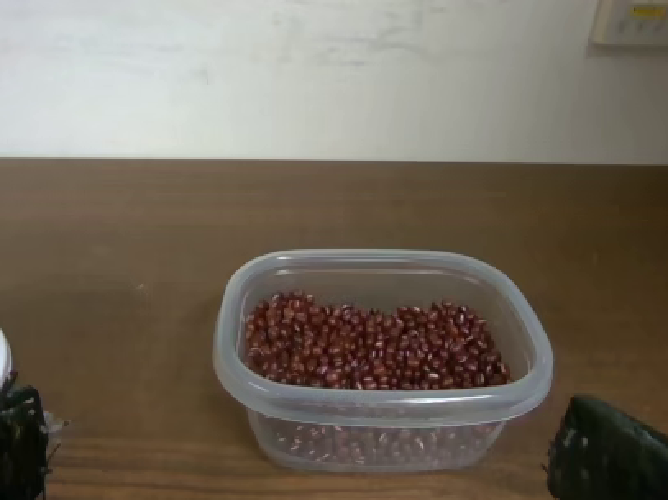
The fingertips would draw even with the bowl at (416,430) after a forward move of 111 mm.
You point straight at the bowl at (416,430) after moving 49 mm to the right and 117 mm down.
